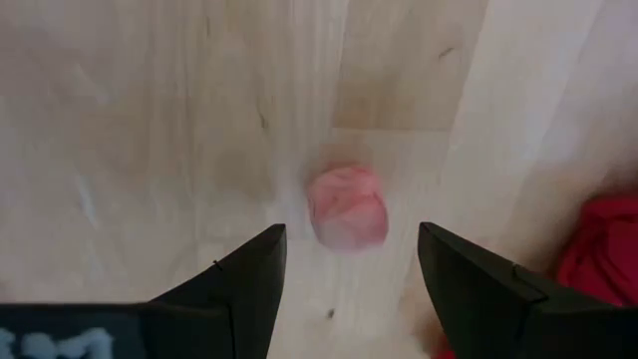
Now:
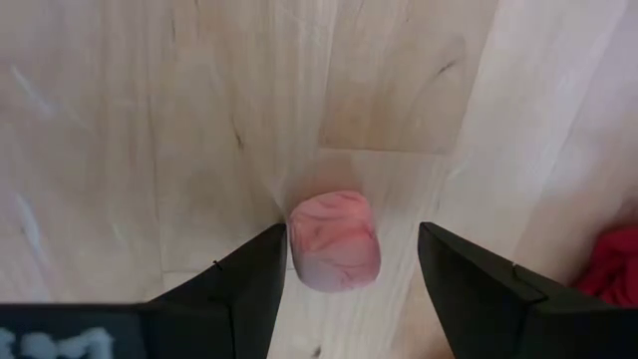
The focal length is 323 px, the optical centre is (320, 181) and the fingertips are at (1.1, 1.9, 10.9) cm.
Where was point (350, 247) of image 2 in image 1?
[362, 213]
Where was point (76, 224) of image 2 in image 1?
[122, 199]
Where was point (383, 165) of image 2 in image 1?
[389, 141]
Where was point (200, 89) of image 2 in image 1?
[230, 77]
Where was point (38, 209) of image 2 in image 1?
[91, 186]
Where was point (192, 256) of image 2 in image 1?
[222, 226]
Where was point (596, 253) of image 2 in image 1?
[581, 219]
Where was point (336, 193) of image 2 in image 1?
[349, 167]
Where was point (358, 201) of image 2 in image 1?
[368, 174]
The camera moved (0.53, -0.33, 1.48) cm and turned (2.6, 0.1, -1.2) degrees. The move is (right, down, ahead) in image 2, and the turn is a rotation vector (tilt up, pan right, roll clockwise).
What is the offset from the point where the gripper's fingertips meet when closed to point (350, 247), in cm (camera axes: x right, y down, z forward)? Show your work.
Match in image 1: (362, 213)
Lens distortion: small
With the camera's turn undone = (362, 213) rotated by (-2.6, -0.1, 1.2) degrees = (361, 229)
Disparity in y = 229 - 247 = -18 px
Pixels from centre = 229 - 181 = 48 px
Depth = (focal length * move down - pixels from centre * move ahead) / disparity = (323 * (-0.33) - 48 * 1.48) / (-18) = (-106.59 - 71.04) / (-18) = -177.63 / (-18) = 9.9 cm
Right of the camera = (x - centre x) * depth / focal length = (350 - 320) * 9.9 / 323 = 0.9 cm
Down from the camera = (y - centre y) * depth / focal length = (247 - 181) * 9.9 / 323 = 2.0 cm
Offset = (right, down, depth) - fingertips = (0.9, 2.0, 9.9) - (1.1, 1.9, 10.9) = (-0.2, 0.1, -1.0) cm
Between the fingers? yes
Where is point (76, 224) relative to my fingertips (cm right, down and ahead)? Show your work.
Match in image 1: (122, 199)
Lens distortion: small
With the camera's turn undone = (122, 199) rotated by (-2.6, -0.1, 1.2) degrees = (120, 210)
Disparity in x = 120 - 76 = 44 px
Pixels from centre = 120 - 320 = -200 px
Depth = (focal length * move right - pixels from centre * move ahead) / disparity = (323 * 0.53 - (-200) * 1.48) / 44 = (171.19 - (-296)) / 44 = 467.19 / 44 = 10.6 cm
Right of the camera = (x - centre x) * depth / focal length = (76 - 320) * 10.6 / 323 = -8.0 cm
Down from the camera = (y - centre y) * depth / focal length = (224 - 181) * 10.6 / 323 = 1.4 cm
Offset = (right, down, depth) - fingertips = (-8.0, 1.4, 10.6) - (1.1, 1.9, 10.9) = (-9.1, -0.5, -0.3) cm
Between the fingers? no
